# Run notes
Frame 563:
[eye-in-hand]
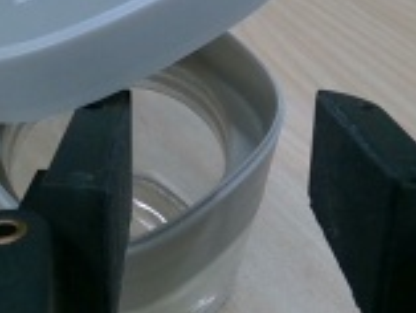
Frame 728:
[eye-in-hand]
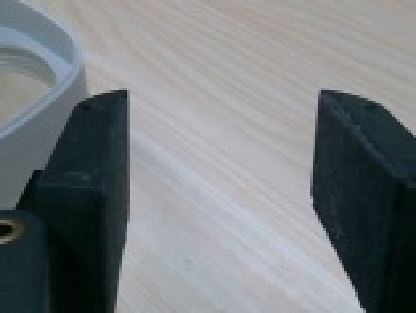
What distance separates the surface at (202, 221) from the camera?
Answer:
~11.1 in
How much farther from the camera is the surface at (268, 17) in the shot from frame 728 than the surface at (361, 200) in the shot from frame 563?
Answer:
11.7 in
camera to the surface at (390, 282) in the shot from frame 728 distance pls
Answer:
~3.2 in
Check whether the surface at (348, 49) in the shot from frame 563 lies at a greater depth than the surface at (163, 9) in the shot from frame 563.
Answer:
Yes
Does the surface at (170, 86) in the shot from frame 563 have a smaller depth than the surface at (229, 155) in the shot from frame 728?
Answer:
Yes
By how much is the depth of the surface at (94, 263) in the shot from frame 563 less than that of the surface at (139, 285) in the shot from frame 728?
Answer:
7.3 in
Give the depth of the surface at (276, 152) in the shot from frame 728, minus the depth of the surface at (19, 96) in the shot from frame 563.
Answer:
8.7 in
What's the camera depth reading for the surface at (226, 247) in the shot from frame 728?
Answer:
~10.8 in
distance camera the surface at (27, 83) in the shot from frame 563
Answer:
~3.5 in
